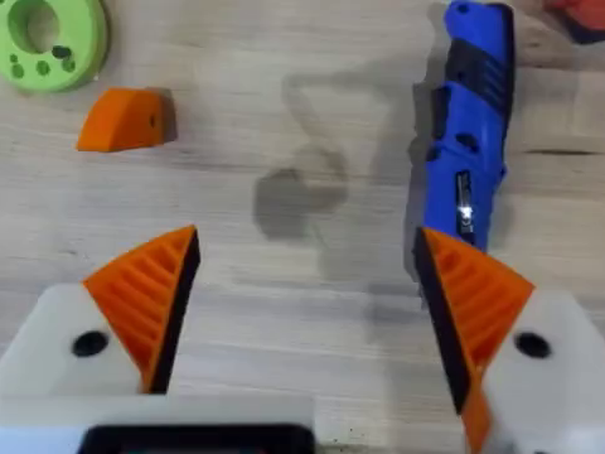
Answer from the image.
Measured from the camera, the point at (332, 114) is 34.2 cm away.
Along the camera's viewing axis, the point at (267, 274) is 37.4 cm out.
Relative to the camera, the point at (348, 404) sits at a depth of 39.8 cm.
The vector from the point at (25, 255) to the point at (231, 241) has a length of 17.3 cm.
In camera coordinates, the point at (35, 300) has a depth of 39.3 cm.
